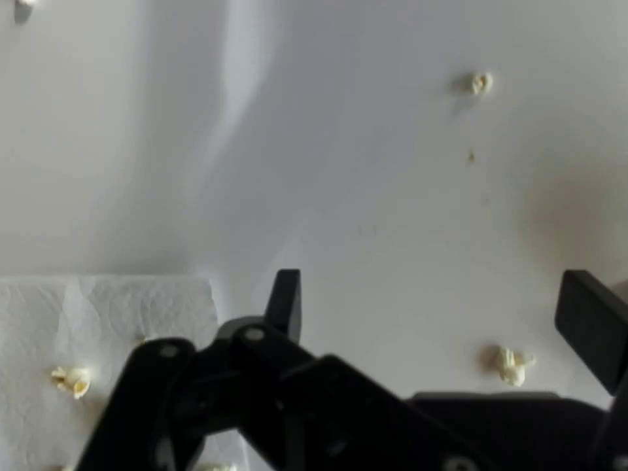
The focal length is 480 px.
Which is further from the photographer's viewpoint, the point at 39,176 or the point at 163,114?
the point at 39,176

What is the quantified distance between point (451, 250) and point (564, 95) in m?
0.09

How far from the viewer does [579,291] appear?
0.463 ft

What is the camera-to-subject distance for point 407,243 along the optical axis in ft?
0.81

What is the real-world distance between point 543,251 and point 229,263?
16.4 cm

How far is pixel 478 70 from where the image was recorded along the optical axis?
8.49 inches

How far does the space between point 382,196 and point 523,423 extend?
16.3 cm

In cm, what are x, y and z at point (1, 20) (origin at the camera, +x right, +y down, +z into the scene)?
(-15.1, -10.4, 24.1)

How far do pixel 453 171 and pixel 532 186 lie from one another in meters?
0.04

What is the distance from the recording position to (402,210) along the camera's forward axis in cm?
24.1

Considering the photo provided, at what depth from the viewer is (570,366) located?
0.26m

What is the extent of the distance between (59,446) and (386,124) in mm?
294

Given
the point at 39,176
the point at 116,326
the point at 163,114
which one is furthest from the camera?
the point at 116,326

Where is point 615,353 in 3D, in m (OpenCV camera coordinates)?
(0.080, 0.031, 0.124)

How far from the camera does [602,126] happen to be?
215 millimetres

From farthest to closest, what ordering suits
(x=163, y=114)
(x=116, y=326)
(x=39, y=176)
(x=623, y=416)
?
(x=116, y=326) → (x=39, y=176) → (x=163, y=114) → (x=623, y=416)

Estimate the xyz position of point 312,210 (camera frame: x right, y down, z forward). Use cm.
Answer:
(-0.1, -1.3, 24.9)

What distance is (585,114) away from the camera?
0.704 feet

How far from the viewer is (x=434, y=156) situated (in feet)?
0.76

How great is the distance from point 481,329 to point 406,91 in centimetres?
13.2

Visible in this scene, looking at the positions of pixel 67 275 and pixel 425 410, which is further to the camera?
pixel 67 275

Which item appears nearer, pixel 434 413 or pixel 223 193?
pixel 434 413

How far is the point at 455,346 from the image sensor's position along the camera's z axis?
0.26 m
